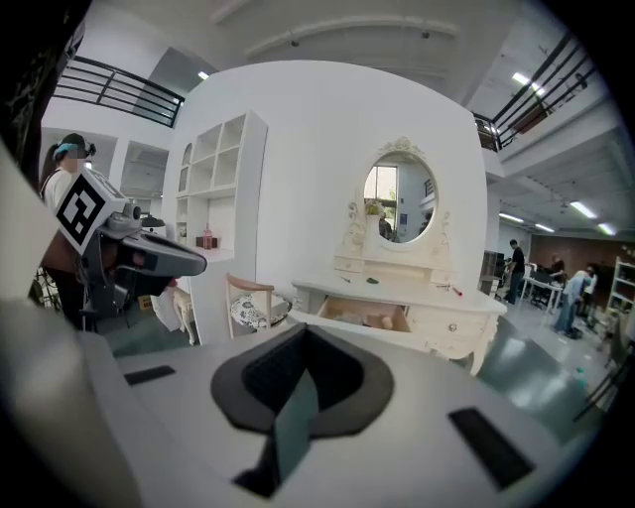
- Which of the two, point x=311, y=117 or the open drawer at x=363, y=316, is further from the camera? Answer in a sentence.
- Between the open drawer at x=363, y=316 and point x=311, y=117, the one that lies farther from the camera is point x=311, y=117.
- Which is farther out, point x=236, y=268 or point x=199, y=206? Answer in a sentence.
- When point x=236, y=268 and point x=199, y=206 are compared by camera distance, the farther is point x=199, y=206.
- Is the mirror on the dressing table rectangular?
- No, it is oval.
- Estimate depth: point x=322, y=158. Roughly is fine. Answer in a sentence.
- The distance between the lens and point x=322, y=158 is 0.94 metres.
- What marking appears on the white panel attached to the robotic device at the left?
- A black-and-white square fiducial marker pattern.
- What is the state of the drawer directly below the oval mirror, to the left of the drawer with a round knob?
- The drawer is pulled open.
